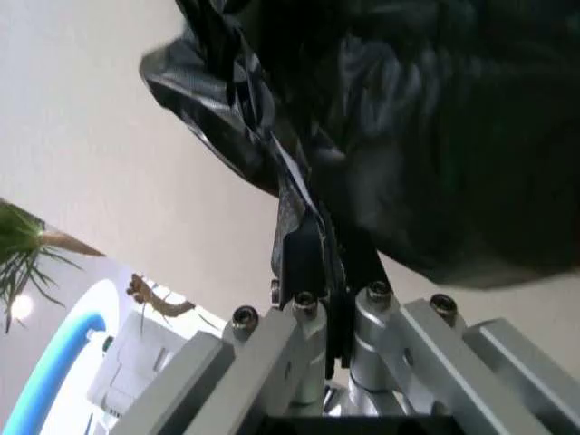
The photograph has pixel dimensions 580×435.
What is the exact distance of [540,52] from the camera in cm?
19.4

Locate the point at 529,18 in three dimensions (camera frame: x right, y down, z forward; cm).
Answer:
(16.1, -9.9, 19.4)

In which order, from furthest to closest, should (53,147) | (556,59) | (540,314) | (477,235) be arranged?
1. (53,147)
2. (540,314)
3. (477,235)
4. (556,59)

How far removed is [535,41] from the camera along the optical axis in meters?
0.194

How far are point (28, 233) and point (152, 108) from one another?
1.237m

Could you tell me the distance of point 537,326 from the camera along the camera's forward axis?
1.362 ft

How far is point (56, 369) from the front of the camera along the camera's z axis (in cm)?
322.3

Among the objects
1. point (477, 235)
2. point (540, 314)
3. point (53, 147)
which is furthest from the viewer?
point (53, 147)

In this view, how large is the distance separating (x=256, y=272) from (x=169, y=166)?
207 millimetres

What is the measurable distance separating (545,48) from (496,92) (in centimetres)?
3.1

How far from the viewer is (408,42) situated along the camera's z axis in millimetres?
206

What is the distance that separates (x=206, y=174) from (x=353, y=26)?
11.45 inches

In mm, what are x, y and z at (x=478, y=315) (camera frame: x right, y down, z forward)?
(275, 105, 420)

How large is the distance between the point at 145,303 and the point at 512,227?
1.283m

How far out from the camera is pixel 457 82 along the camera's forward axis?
8.35 inches

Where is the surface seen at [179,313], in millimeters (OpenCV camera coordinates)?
(-432, 284, 1177)

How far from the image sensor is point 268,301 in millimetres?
587

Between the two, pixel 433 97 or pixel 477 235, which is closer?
pixel 433 97

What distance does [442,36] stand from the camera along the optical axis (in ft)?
0.684

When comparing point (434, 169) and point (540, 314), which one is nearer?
point (434, 169)

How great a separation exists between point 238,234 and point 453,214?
1.098 feet

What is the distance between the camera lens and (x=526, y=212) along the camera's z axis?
0.797ft

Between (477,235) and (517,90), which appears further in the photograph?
(477,235)
